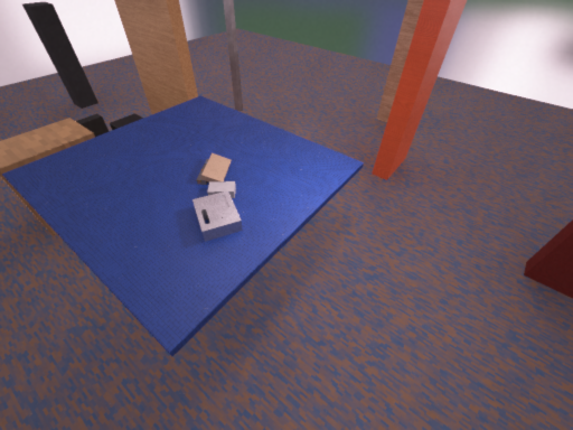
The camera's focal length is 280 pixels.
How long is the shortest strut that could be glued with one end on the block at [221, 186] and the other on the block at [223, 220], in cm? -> 1.3 cm
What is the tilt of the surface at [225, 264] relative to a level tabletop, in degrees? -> 0°
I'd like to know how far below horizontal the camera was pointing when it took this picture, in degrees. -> 45°
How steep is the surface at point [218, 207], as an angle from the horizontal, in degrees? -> 6°
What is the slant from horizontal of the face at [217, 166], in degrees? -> 20°
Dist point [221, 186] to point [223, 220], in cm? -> 18.2 cm
